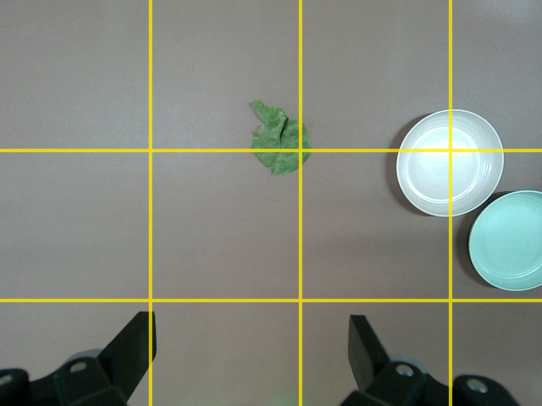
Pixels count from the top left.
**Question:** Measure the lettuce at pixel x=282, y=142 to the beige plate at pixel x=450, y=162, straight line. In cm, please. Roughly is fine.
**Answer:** 32 centimetres

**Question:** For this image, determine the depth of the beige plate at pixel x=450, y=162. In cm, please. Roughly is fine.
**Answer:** 62 centimetres

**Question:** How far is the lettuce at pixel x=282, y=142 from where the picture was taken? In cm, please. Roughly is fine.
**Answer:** 62 centimetres

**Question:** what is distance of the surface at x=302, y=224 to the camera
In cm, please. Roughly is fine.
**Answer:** 65 centimetres

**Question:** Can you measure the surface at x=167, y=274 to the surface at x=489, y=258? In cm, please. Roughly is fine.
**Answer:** 65 centimetres

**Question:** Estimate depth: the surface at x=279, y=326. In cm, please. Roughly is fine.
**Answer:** 68 centimetres

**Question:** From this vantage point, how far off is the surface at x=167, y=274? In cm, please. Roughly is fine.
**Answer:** 66 centimetres

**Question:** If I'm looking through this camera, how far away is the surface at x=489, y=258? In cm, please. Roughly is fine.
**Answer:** 65 centimetres

